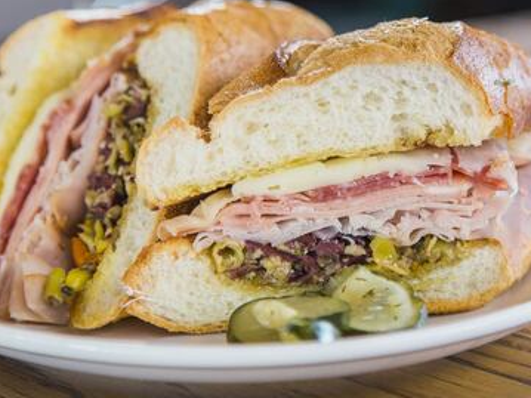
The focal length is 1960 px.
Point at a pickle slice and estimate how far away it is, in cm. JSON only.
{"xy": [286, 320], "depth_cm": 55.8}
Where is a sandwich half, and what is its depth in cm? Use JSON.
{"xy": [354, 176], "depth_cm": 59.8}
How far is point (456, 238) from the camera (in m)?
0.61
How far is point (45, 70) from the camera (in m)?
0.69
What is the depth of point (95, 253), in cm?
63.1
